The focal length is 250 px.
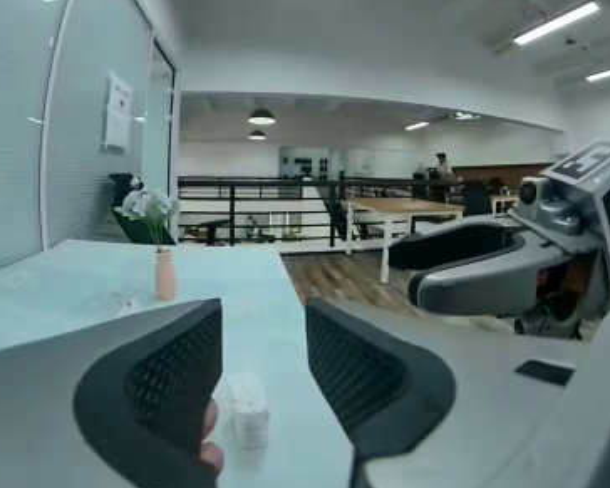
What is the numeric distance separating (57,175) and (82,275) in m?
0.58

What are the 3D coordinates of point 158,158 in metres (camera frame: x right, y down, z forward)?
(-1.527, -0.829, 2.239)

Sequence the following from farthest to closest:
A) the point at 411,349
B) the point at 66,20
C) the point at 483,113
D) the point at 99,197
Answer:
1. the point at 483,113
2. the point at 99,197
3. the point at 66,20
4. the point at 411,349

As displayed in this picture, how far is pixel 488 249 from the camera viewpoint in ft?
0.65

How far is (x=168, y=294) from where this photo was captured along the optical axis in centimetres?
63.6

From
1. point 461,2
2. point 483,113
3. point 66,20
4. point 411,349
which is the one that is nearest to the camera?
point 411,349

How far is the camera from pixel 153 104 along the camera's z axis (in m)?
1.88

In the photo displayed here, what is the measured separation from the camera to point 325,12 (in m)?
2.53

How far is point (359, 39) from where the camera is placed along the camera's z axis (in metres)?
2.79

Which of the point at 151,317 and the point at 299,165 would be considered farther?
the point at 299,165

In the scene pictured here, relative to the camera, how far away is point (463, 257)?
0.21 meters

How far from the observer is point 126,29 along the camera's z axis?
1057 mm

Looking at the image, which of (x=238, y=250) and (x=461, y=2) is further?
(x=461, y=2)

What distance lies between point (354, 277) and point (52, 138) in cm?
275.5

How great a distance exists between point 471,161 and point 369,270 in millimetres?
3934

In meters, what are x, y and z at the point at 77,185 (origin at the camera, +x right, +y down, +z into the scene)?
(-1.171, -0.231, 0.980)

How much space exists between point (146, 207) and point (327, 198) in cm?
344.5

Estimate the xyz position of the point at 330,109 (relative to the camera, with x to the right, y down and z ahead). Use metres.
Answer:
(0.506, -2.270, 3.934)

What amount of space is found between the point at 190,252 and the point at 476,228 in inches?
41.35

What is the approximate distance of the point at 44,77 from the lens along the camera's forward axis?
54.9 cm

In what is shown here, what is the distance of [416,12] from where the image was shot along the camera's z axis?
8.348ft

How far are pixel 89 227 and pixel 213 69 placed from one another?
8.442 feet

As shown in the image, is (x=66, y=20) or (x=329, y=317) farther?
(x=66, y=20)
